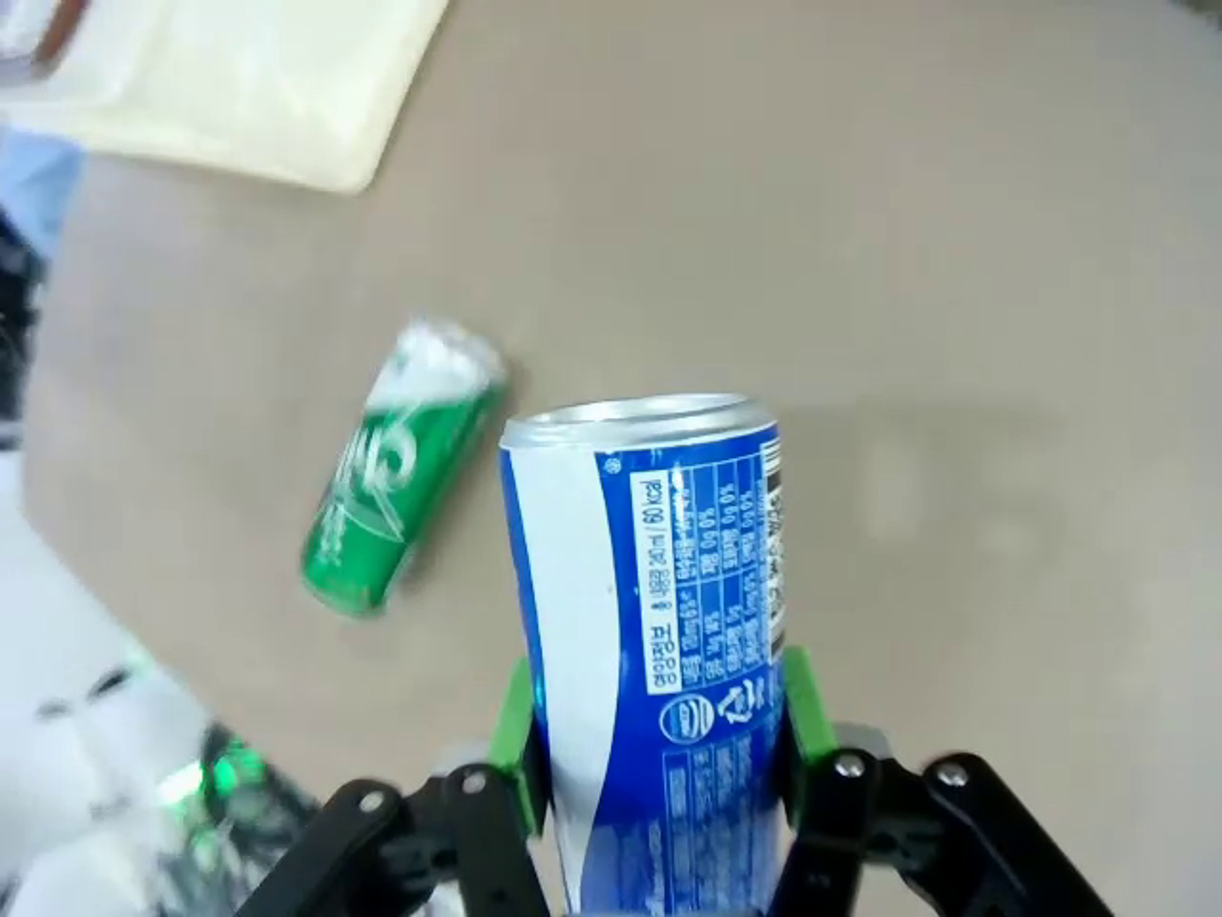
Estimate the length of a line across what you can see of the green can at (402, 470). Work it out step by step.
Actual size ~ 4.6 cm
Endpoints: (350, 442), (442, 493)
Size in pixels = sqrt((442 - 350)**2 + (493 - 442)**2) = 105 px
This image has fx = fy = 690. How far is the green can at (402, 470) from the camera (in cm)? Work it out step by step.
Depth = focal length * actual size / size in pixels = 690 * 4.6 / 105 = 30.2 cm
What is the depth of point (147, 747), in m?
0.468
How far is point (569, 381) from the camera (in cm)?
29.8
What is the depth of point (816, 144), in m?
0.259
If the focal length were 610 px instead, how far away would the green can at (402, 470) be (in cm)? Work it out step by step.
Depth = focal length * actual size / size in pixels = 610 * 4.6 / 105 = 26.7 cm
